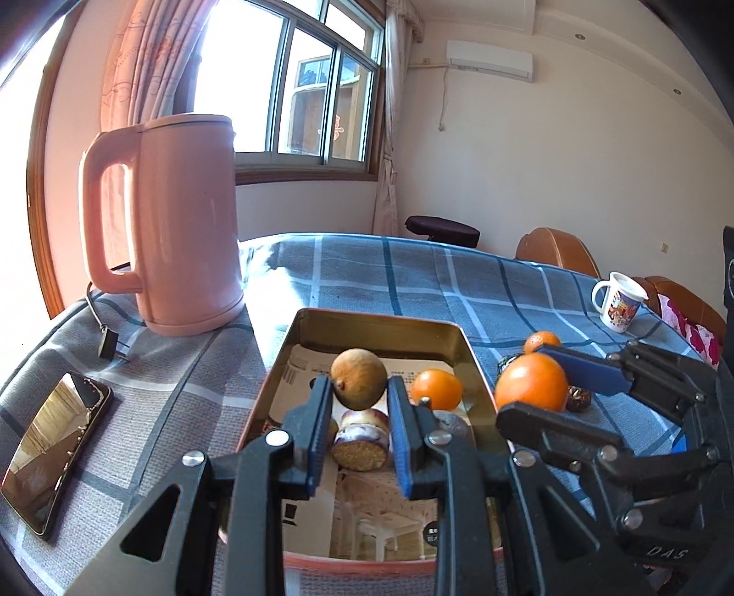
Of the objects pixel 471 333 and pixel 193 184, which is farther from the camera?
pixel 471 333

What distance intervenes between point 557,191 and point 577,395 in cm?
251.7

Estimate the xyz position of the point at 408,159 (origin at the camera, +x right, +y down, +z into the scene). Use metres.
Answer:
(0.460, -1.444, 2.320)

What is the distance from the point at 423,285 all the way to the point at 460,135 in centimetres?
240.9

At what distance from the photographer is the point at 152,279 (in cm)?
22.9

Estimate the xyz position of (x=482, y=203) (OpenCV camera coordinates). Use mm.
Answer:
(1115, -991, 2214)

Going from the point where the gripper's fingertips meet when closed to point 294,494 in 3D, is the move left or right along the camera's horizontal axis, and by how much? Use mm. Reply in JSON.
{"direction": "left", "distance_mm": 18}

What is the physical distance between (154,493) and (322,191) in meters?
1.798

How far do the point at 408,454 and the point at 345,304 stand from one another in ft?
0.941

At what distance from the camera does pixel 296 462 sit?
0.237ft

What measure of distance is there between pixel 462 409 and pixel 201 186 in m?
0.311

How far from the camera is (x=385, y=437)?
15.4 cm

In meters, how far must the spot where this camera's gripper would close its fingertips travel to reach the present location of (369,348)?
0.136

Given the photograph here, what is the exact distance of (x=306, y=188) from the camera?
148.8 centimetres

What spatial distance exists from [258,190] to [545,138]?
7.744 ft

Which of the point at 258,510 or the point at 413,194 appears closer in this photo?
the point at 258,510

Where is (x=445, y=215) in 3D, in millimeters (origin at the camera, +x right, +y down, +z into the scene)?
(805, -911, 2408)

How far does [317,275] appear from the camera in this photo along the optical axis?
38.0cm

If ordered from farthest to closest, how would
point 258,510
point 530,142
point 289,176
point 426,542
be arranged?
point 530,142 → point 289,176 → point 426,542 → point 258,510

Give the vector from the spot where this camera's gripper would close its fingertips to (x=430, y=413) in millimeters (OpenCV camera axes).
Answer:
(26, 1, -36)

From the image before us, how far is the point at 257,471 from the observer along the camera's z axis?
62 millimetres

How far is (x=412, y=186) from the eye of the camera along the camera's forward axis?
2.416m

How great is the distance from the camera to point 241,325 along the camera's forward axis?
0.937 ft

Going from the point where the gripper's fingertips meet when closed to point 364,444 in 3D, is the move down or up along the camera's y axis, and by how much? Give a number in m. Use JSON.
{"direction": "down", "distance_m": 0.040}

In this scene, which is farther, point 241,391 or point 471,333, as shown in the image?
point 471,333

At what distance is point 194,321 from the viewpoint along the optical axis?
26.1cm

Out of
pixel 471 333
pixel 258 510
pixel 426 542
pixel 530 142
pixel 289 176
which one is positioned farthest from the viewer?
pixel 530 142
